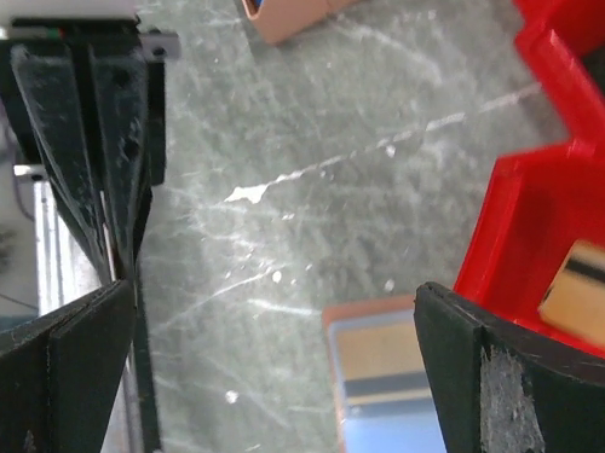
| farther from lens, point [353, 402] or point [581, 371] | point [353, 402] |
| camera-to-point [495, 308] distance | 32.7cm |
| depth to point [370, 208] | 39.3cm |
| depth order point [389, 125] vs point [32, 106] - farther | point [389, 125] |
